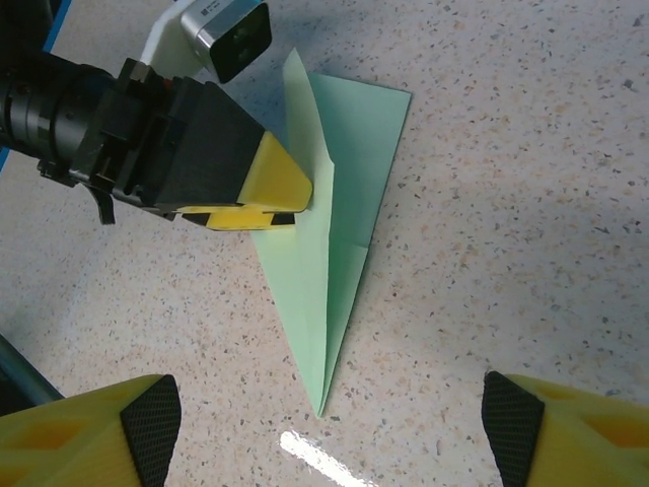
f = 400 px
How far is the paper @ (346, 124) from the end of the gripper fingers?
A: 32.9 centimeters
B: 19.7 centimeters
B
